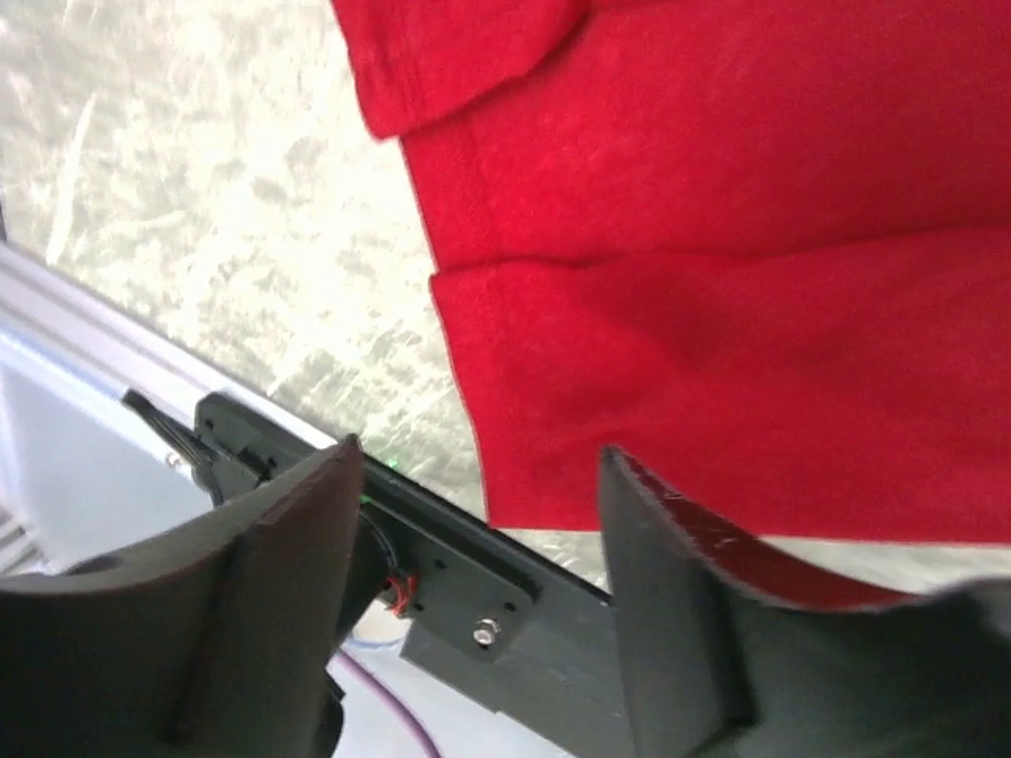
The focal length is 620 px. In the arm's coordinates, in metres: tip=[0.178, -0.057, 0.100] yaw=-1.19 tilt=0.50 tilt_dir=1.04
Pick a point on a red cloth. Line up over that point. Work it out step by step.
Red cloth: at (717, 220)
Spot straight below the gripper: (566, 325)
Offset right in the image ≈ 0.046 m
Offset up in the image ≈ 0.042 m
Image right, in the arm's axes = (cos(yaw), sin(yaw)) = (cos(-1.19), sin(-1.19)) = (0.372, -0.928)
Image up, in the arm's axes = (-sin(yaw), cos(yaw)) = (0.928, 0.372)
Move = offset right · image right + offset up · image up = 0.046 · (0.372, -0.928) + 0.042 · (0.928, 0.372) = (0.056, -0.027) m
New position = tip + move = (0.178, -0.057) + (0.056, -0.027) = (0.234, -0.084) m
Length of the move = √(0.056² + (-0.027)²) = 0.062 m
Lined up before the move (within 0.02 m)? 0.062 ≥ 0.02, so no
